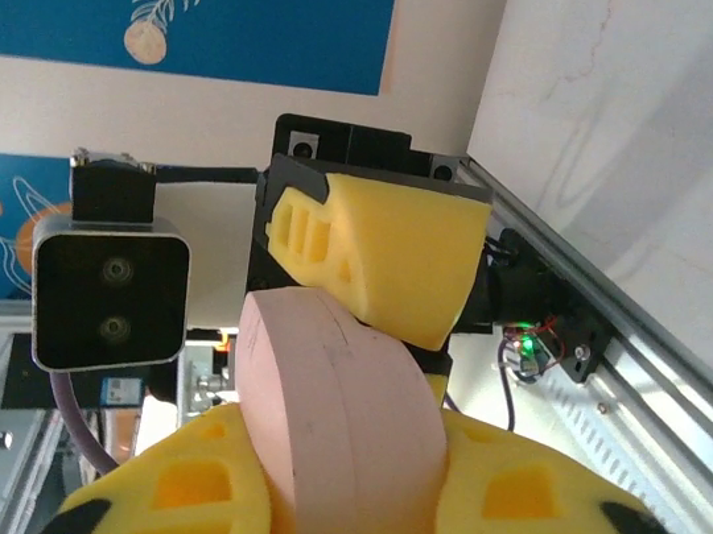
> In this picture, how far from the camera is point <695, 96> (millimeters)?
About 380 mm.
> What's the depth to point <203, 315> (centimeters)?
About 17.8 cm.
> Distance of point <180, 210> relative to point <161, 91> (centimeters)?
About 56.7 cm.
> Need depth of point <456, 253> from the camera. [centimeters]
About 9.8 cm.
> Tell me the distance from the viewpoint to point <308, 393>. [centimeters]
About 7.2 cm.
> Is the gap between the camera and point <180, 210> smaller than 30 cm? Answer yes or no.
Yes.
